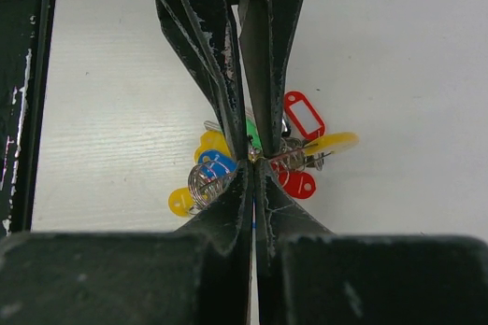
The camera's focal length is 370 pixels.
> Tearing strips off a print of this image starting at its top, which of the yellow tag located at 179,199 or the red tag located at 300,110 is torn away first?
the red tag
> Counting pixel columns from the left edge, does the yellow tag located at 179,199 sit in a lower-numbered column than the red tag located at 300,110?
yes
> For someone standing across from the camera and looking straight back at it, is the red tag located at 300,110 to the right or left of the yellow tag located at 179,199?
left
